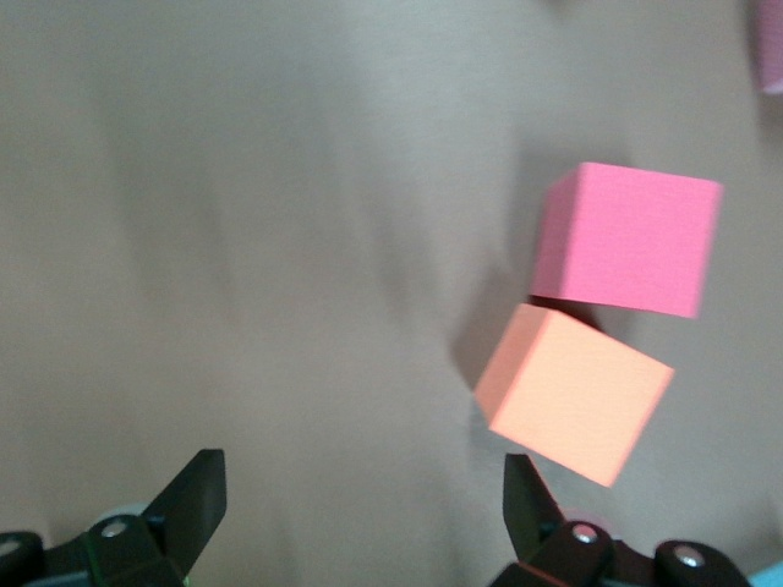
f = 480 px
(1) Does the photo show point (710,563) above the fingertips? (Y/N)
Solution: N
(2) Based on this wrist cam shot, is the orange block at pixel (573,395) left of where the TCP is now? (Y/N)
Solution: N
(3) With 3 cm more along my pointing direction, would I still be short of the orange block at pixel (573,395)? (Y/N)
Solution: Y
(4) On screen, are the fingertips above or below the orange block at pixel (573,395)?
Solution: below
